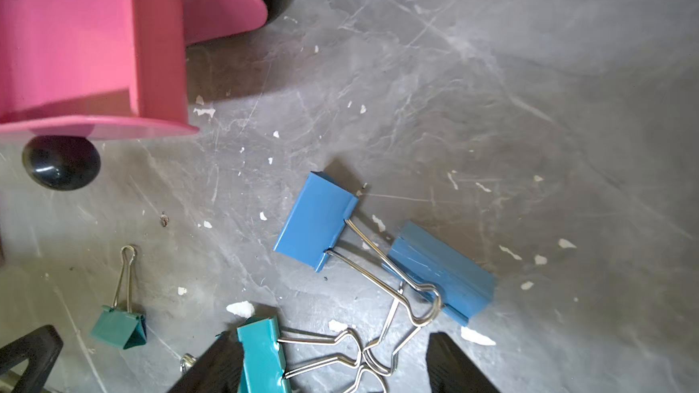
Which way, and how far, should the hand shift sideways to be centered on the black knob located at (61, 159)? left 14.1 centimeters
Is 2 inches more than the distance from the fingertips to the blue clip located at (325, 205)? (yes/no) no
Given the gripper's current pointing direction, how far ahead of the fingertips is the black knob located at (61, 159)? 6.9 centimeters
